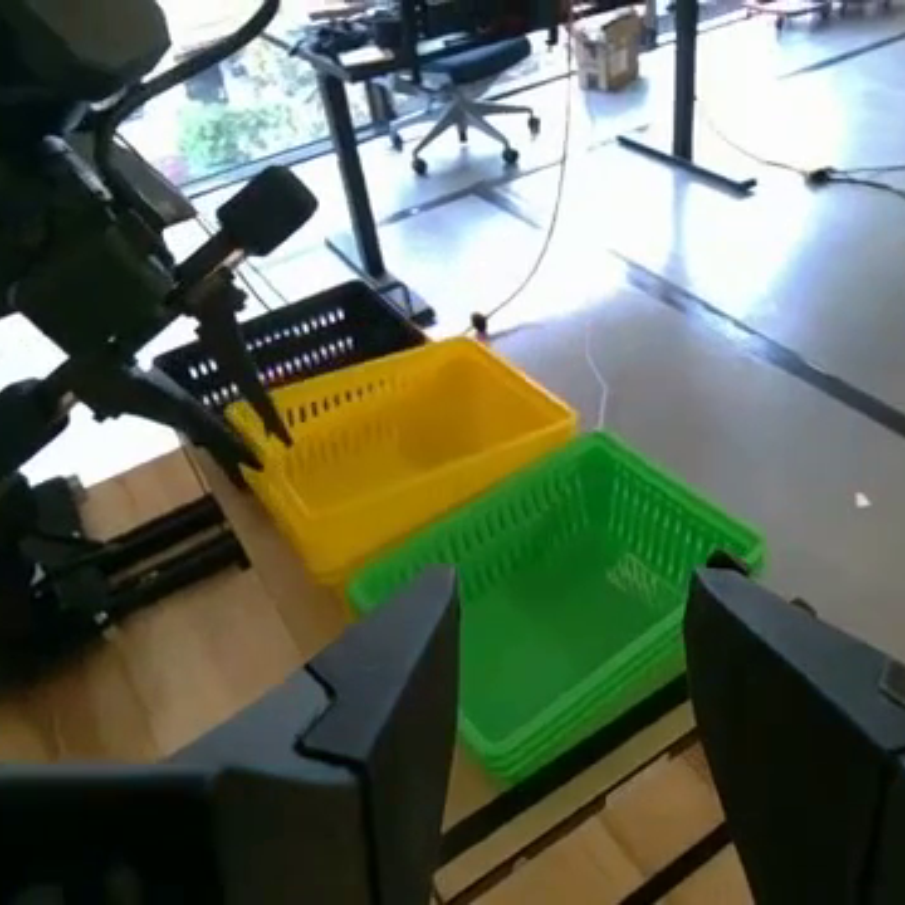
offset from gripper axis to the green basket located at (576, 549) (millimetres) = right 29 and down 144
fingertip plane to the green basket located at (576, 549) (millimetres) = 293
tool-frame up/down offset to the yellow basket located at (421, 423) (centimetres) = down 10
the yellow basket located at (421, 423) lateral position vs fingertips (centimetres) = left 6
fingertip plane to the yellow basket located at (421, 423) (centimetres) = 38
